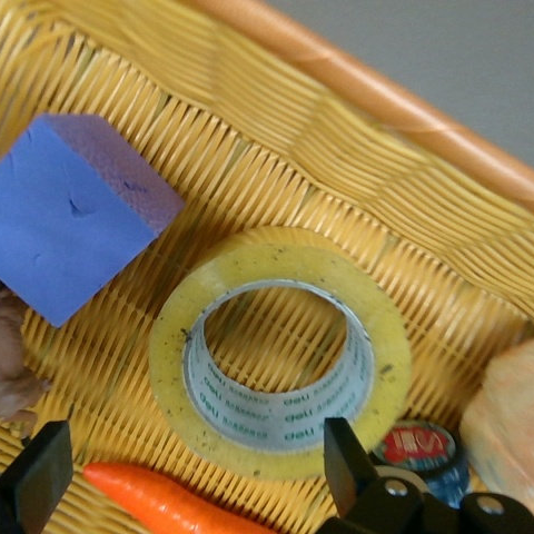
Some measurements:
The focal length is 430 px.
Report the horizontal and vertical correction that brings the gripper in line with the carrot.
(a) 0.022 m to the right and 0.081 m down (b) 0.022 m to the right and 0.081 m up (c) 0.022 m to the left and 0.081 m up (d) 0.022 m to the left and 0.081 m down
(d) 0.022 m to the left and 0.081 m down
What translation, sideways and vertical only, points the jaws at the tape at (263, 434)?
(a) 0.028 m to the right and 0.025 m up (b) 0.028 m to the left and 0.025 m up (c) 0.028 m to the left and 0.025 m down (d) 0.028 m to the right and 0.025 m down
(d) 0.028 m to the right and 0.025 m down
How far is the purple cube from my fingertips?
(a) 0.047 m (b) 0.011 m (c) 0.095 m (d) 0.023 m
(c) 0.095 m
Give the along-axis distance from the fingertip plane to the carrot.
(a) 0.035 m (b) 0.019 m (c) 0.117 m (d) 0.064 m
(d) 0.064 m
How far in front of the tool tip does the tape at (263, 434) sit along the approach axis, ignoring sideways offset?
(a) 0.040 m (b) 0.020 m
(a) 0.040 m
